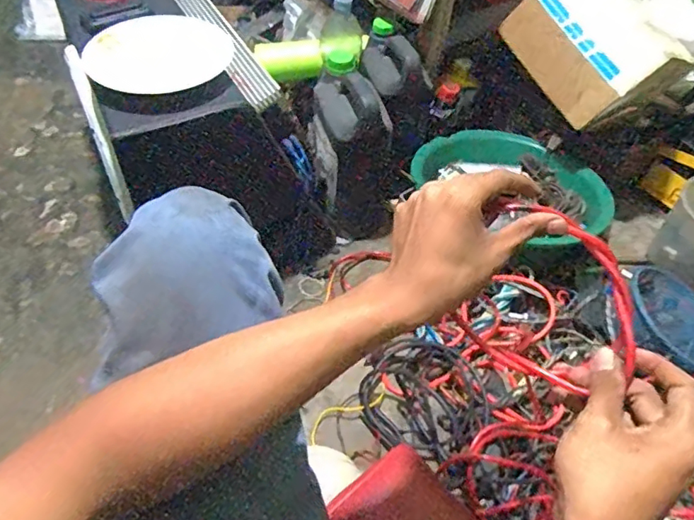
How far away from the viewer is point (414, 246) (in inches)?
15.60

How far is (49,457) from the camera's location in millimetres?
328

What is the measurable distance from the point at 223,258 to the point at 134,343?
0.091 m

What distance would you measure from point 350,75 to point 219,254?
1.793ft

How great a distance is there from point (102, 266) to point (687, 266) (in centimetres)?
96.9

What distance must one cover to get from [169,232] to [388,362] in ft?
1.755

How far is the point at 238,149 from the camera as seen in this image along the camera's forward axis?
773 mm

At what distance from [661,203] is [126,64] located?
1042 mm

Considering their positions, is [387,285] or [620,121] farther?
[620,121]

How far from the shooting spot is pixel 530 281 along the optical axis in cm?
89.9

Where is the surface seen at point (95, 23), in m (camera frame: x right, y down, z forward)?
(-0.378, -0.357, 0.760)

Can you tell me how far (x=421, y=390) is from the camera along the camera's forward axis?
2.856ft

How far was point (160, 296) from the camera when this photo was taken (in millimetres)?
415

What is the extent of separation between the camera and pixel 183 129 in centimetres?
69.7

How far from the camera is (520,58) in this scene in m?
0.994

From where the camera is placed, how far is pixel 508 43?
99.5cm

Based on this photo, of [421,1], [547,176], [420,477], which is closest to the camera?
[420,477]

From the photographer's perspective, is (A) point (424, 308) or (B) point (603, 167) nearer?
(A) point (424, 308)

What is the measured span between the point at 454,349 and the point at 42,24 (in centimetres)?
137.4

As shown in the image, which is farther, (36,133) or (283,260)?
(36,133)

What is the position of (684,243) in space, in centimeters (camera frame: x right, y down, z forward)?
(60.7, -3.5, 97.5)

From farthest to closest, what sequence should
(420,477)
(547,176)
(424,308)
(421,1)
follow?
(547,176) > (421,1) > (420,477) > (424,308)

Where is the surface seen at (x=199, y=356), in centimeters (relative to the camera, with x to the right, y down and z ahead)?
(-10.1, 6.4, 37.7)
